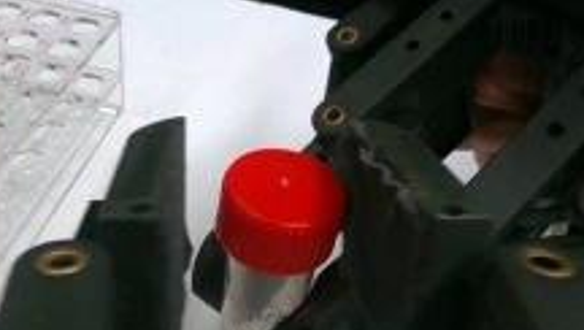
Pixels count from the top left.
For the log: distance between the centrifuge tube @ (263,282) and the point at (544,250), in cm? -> 4.7 centimeters
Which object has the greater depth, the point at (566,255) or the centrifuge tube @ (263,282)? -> The centrifuge tube @ (263,282)
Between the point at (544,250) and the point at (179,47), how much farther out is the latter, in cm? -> 35.6 centimeters
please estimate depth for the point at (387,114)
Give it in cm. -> 14.0 centimeters
